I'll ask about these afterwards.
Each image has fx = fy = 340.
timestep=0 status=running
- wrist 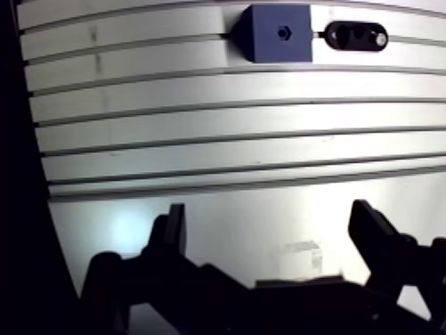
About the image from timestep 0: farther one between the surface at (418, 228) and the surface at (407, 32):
surface at (418, 228)
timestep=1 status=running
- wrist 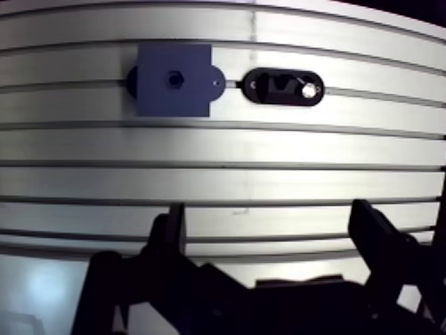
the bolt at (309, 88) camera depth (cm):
36.6
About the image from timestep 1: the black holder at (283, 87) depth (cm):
37.9
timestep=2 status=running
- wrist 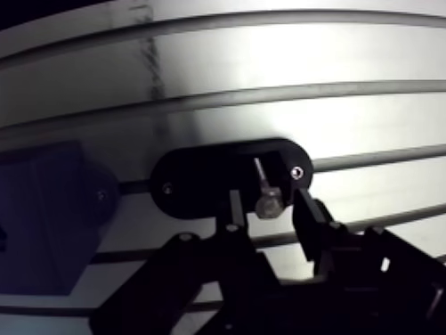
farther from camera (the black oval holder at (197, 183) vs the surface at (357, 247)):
black oval holder at (197, 183)
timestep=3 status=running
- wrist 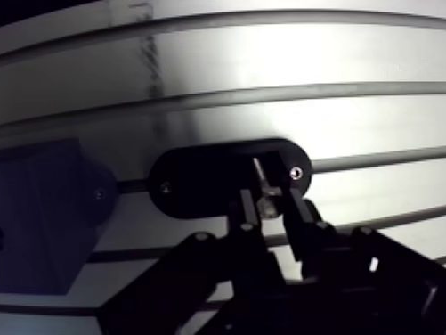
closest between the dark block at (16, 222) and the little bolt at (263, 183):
dark block
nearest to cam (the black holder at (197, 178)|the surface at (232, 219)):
surface at (232, 219)
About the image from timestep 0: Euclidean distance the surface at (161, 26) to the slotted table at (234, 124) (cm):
17.7
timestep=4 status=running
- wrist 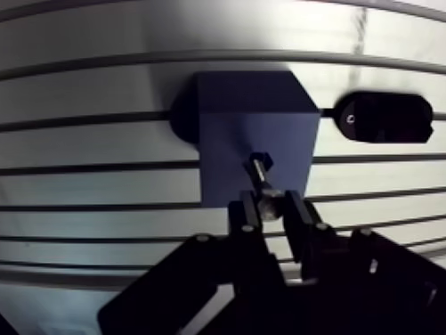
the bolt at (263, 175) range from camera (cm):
19.0
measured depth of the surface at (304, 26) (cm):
23.5
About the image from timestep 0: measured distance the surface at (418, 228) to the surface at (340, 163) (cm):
22.8
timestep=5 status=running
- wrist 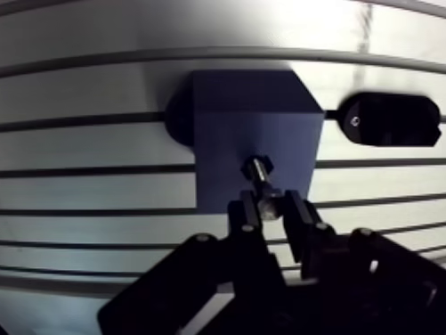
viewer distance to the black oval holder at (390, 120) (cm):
24.2
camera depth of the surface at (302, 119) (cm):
18.9
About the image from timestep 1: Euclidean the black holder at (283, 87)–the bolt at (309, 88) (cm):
3.1
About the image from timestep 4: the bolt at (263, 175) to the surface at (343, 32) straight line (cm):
13.9
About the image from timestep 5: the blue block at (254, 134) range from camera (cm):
19.2
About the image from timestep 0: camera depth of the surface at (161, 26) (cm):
44.4
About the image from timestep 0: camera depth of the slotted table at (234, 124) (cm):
50.1
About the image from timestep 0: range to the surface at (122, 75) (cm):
46.3
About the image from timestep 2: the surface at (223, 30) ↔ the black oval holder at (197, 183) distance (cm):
9.7
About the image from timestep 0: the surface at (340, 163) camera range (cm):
53.5
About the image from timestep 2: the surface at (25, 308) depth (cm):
24.1
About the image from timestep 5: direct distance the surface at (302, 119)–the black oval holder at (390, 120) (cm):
10.1
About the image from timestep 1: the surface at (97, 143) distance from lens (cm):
40.4
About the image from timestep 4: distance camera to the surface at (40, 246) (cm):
35.7
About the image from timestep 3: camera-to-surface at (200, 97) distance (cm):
21.2
